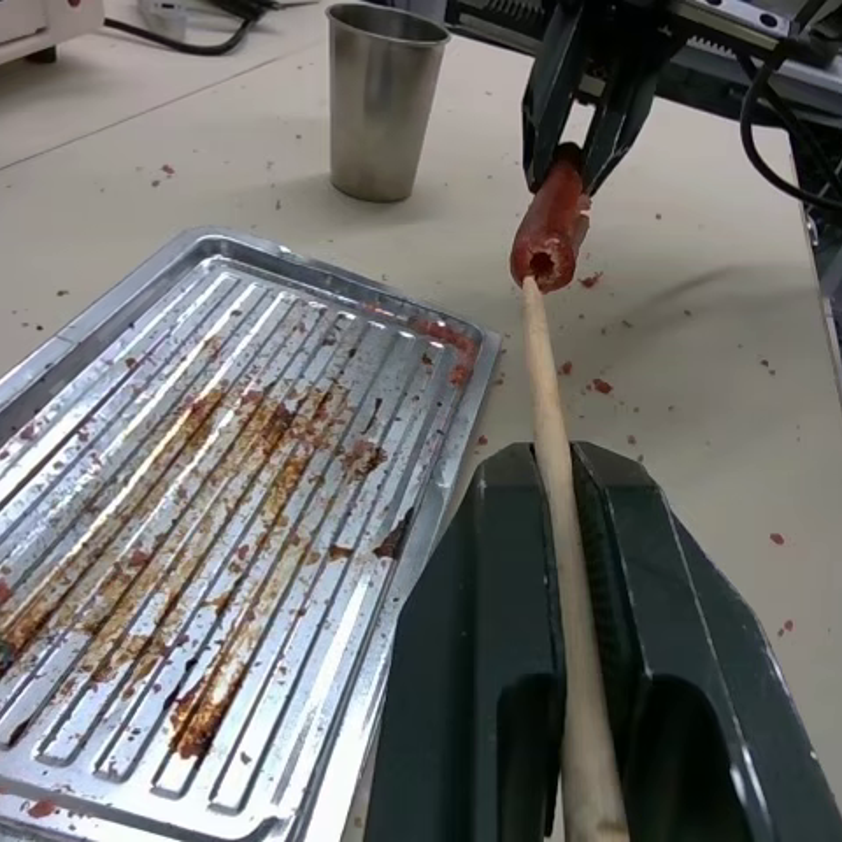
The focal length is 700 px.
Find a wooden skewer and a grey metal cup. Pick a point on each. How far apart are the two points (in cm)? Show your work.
Wooden skewer: pixel (544, 421), depth ~ 10.8 cm
Grey metal cup: pixel (383, 102), depth ~ 36.3 cm
Gap across the image ~ 18.2 cm
Depth gap = 36.3 - 10.8 = 25.5 cm
Straight-line distance = sqrt(gap across the image**2 + depth gap**2) = sqrt(18.2**2 + 25.5**2) = 31.3 cm
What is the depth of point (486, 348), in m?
0.298
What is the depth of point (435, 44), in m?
0.350
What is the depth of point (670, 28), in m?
0.227
